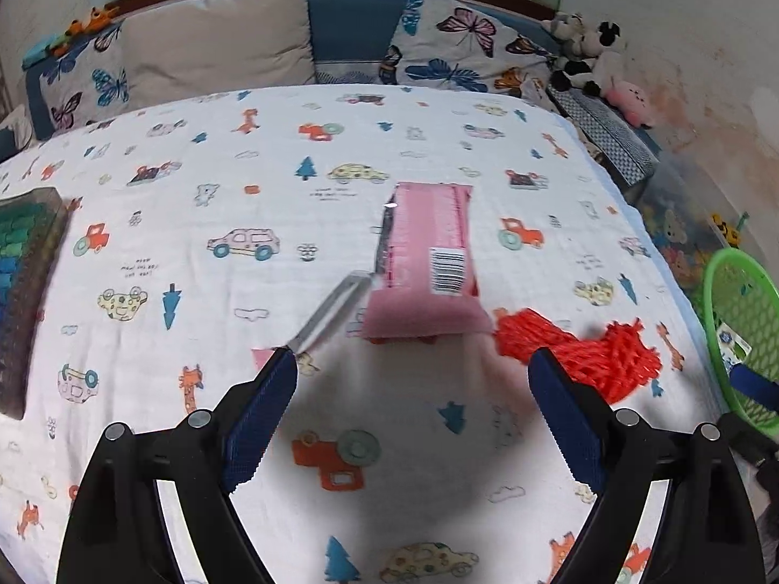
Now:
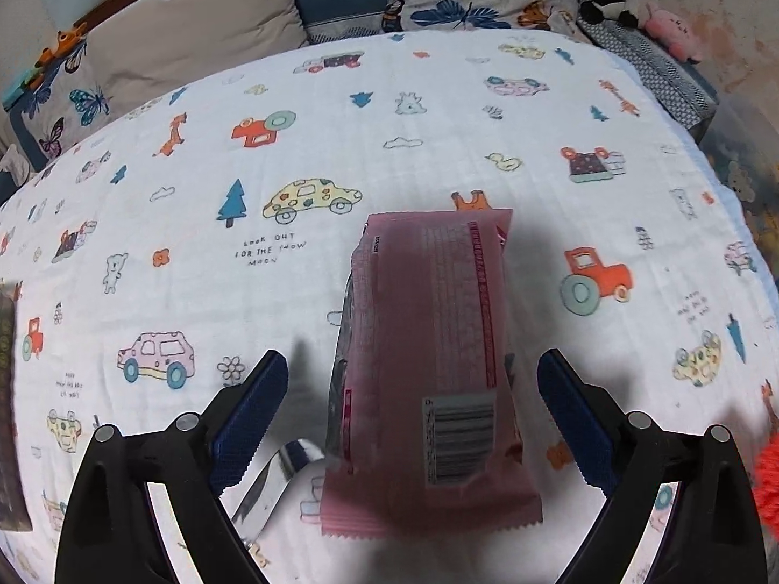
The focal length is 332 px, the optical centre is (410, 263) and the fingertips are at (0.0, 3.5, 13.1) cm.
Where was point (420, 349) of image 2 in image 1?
[429, 230]
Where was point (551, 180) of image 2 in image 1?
[497, 185]
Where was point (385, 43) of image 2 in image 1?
[398, 92]
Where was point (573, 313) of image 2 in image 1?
[505, 247]
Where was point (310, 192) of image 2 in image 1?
[357, 170]
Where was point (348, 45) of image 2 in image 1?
[372, 89]
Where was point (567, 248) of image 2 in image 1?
[503, 217]
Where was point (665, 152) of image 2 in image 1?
[581, 180]
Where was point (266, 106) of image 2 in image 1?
[321, 118]
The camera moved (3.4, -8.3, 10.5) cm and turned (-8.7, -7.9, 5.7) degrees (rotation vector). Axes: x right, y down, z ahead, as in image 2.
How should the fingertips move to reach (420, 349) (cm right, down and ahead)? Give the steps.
Match in image 1: (429, 230)
Lens distortion: small
With the camera's turn undone = (429, 230) rotated by (8.7, 7.9, -5.7) degrees = (471, 173)
Parallax in y = 173 - 349 = -176 px
Pixels from centre = 173 - 263 = -90 px
Depth = (focal length · move down - pixels from centre · move ahead) / parallax = (332 · (-8.3) - (-90) · 10.5) / (-176) = (-2755.6 - (-945)) / (-176) = -1810.6 / (-176) = 10.3 cm
Right of the camera = (x - centre x) · depth / focal length = (420 - 410) · 10.3 / 332 = 0.3 cm
Down from the camera = (y - centre y) · depth / focal length = (349 - 263) · 10.3 / 332 = 2.7 cm
From the fingertips = (right, down, depth) - fingertips = (0.3, 2.7, 10.3) - (0.0, 3.5, 13.1) = (0.3, -0.8, -2.8) cm
If I closed now, would that point be between the fingertips? maybe
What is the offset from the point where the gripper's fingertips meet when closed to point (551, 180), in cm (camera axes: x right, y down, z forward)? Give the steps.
Match in image 1: (497, 185)
Lens distortion: small
With the camera's turn undone = (497, 185) rotated by (8.7, 7.9, -5.7) degrees = (542, 112)
Parallax in y = 112 - 180 = -68 px
Pixels from centre = 112 - 263 = -151 px
Depth = (focal length · move down - pixels from centre · move ahead) / parallax = (332 · (-8.3) - (-151) · 10.5) / (-68) = (-2755.6 - (-1585.5)) / (-68) = -1170.1 / (-68) = 17.2 cm
Right of the camera ≈ 8.0 cm
Down from the camera ≈ -4.7 cm
From the fingertips = (right, down, depth) - fingertips = (8.0, -4.7, 17.2) - (0.0, 3.5, 13.1) = (8.0, -8.2, 4.1) cm
If I closed now, would that point be between the fingertips? no
